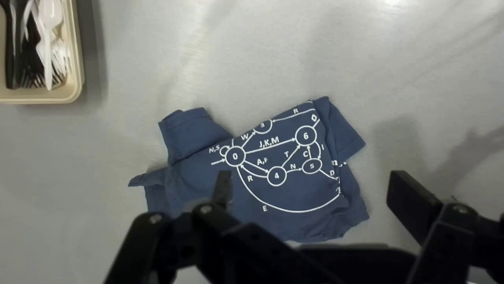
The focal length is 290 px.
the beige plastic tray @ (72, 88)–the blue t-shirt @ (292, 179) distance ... 13.8 inches
